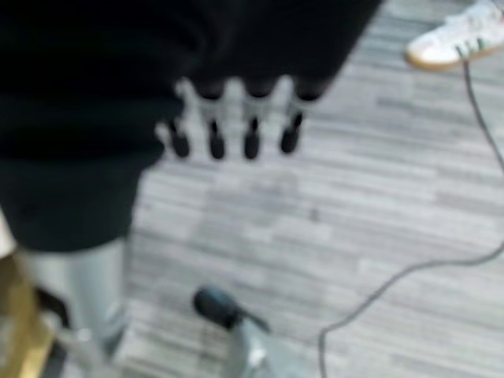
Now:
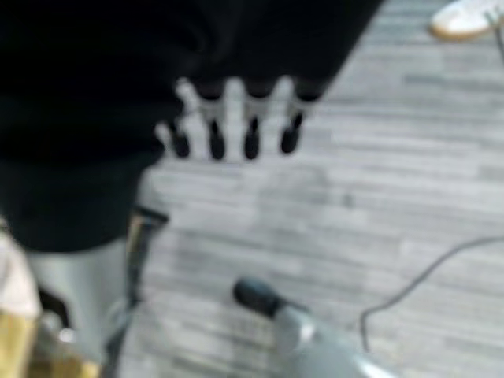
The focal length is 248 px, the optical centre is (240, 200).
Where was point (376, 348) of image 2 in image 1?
[330, 363]
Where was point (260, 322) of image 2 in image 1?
[217, 333]
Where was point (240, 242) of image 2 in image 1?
[205, 250]
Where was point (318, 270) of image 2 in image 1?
[280, 282]
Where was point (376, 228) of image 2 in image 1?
[338, 244]
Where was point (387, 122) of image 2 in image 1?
[358, 142]
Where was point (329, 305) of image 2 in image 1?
[288, 318]
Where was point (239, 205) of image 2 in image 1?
[207, 210]
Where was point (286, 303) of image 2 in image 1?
[245, 316]
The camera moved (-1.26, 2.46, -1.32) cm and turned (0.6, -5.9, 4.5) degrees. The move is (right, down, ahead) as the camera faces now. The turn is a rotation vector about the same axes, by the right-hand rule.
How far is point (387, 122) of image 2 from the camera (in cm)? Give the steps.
Match in image 1: (358, 142)
Lens distortion: small
With the camera's turn undone = (358, 142) rotated by (-0.6, 5.9, -4.5) degrees = (385, 131)
Parallax in y = 131 - 122 = 9 px, too small to triangulate
Depth by eye ≈ 62.4 cm
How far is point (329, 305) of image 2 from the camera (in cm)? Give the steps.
Match in image 1: (288, 318)
Lens distortion: small
With the camera's turn undone = (288, 318) rotated by (-0.6, 5.9, -4.5) degrees = (325, 319)
Parallax in y = 319 - 305 = 14 px
Pixels from centre = 319 - 200 = 119 px
Depth = (focal length · move down - pixels from centre · move ahead) / parallax = (248 · 2.46 - 119 · (-1.32)) / 14 = (610.08 - (-157.08)) / 14 = 767.16 / 14 = 54.8 cm
